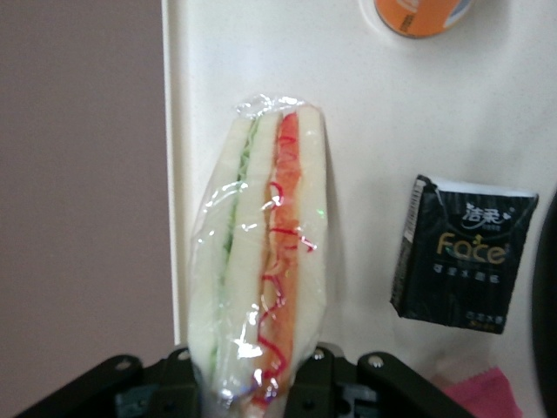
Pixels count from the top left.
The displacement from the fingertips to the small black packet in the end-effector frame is 9.5 cm right, 3.1 cm up and 0.8 cm forward.
